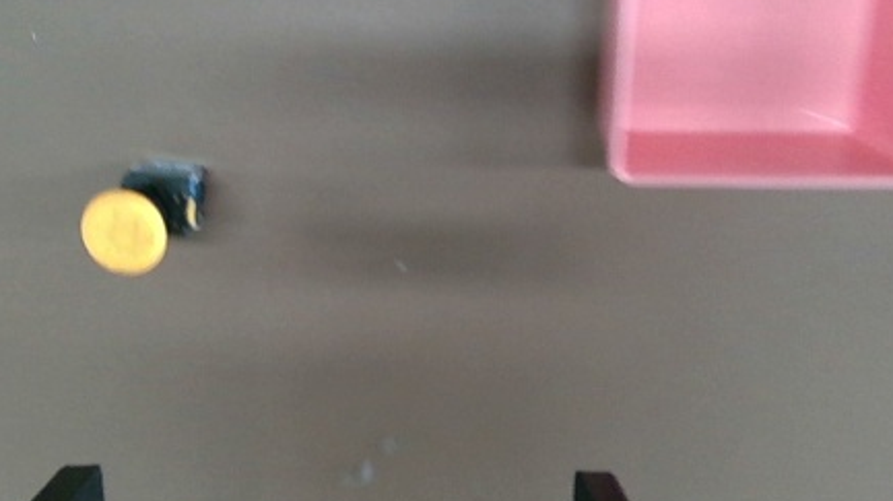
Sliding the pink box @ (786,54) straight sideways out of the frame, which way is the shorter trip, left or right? right
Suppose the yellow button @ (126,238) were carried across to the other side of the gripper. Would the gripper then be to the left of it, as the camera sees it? yes
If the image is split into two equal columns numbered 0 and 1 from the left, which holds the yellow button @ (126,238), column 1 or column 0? column 0
